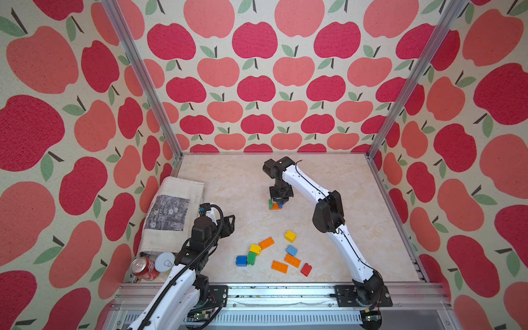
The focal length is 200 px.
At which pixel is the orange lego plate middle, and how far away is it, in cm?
(289, 259), 83.4 cm
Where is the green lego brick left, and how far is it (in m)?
(251, 256), 0.832 m
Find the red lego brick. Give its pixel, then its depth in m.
(306, 269), 0.806 m
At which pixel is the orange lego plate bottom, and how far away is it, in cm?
(280, 267), 81.2 cm
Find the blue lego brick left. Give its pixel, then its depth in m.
(241, 261), 0.814 m
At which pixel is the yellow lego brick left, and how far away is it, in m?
(256, 249), 0.844 m
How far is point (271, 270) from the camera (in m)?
0.816
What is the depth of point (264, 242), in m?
0.885
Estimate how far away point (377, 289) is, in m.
0.652
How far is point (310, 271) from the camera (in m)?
0.800
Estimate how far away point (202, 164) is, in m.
1.193
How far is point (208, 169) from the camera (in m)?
1.174
